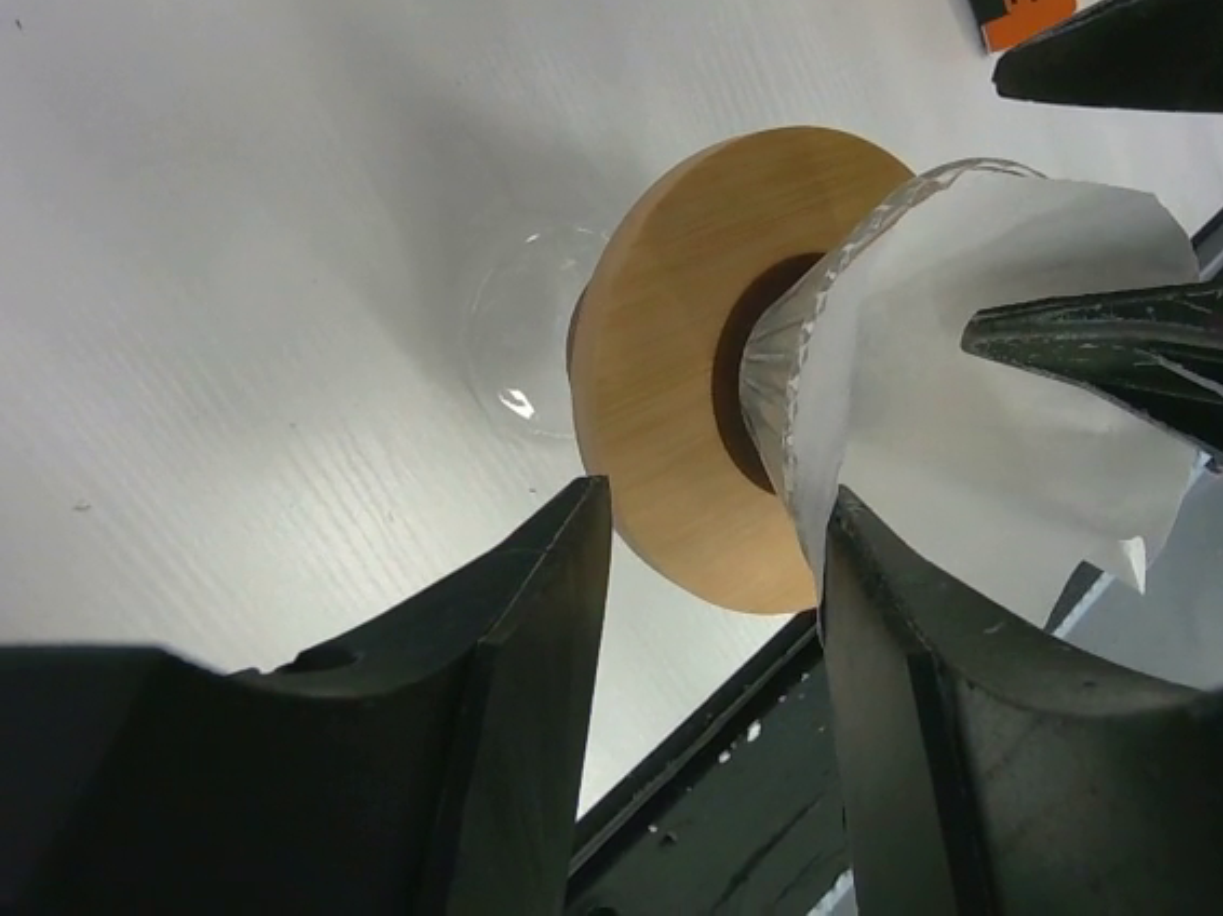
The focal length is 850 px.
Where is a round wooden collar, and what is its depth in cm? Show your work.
Location: (731, 225)
Endpoints: (668, 577), (768, 132)
Size in pixels = √((768 - 668)² + (577 - 132)²) = 456 px
True size ≈ 10.3 cm
Distance from the camera = focal length · true size / size in pixels = 850 · 10.3 / 456 = 19.2 cm
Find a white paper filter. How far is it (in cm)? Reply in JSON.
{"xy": [1010, 474], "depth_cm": 19.2}
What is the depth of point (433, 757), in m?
0.061
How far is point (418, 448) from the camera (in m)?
0.300
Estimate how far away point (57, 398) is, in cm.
24.1
